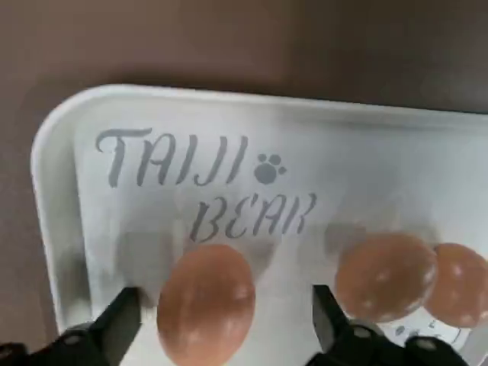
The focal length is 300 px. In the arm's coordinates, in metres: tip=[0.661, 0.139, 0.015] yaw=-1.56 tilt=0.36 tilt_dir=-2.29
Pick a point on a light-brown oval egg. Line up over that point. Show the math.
Light-brown oval egg: at (458, 300)
Where the gripper would land: (228, 287)
Offset right in the picture ≈ 0.133 m
Offset up in the picture ≈ -0.021 m
Picture right, in the arm's axes = (cos(yaw), sin(yaw)) = (cos(-1.56), sin(-1.56)) = (0.011, -1.000)
Picture up, in the arm's axes = (-sin(yaw), cos(yaw)) = (1.000, 0.011)
Move = offset right × picture right + offset up × picture up = 0.133 × (0.011, -1.000) + (-0.021) × (1.000, 0.011) = (-0.020, -0.133) m
New position = tip + move = (0.661, 0.139) + (-0.020, -0.133) = (0.641, 0.006) m
Distance to move = √((-0.020)² + (-0.133)²) = 0.134 m
Already lined up (within 0.02 m)? 0.134 ≥ 0.02, so no
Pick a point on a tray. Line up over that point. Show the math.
Tray: at (148, 173)
Where the gripper would land: (228, 287)
Offset right in the picture ≈ -0.033 m
Offset up in the picture ≈ 0.065 m
Picture right, in the arm's axes = (cos(yaw), sin(yaw)) = (cos(-1.56), sin(-1.56)) = (0.011, -1.000)
Picture up, in the arm's axes = (-sin(yaw), cos(yaw)) = (1.000, 0.011)
Move = offset right × picture right + offset up × picture up = -0.033 × (0.011, -1.000) + 0.065 × (1.000, 0.011) = (0.065, 0.034) m
New position = tip + move = (0.661, 0.139) + (0.065, 0.034) = (0.726, 0.173) m
Distance to move = √(0.065² + 0.034²) = 0.073 m
Already lined up (within 0.02 m)? 0.073 ≥ 0.02, so no
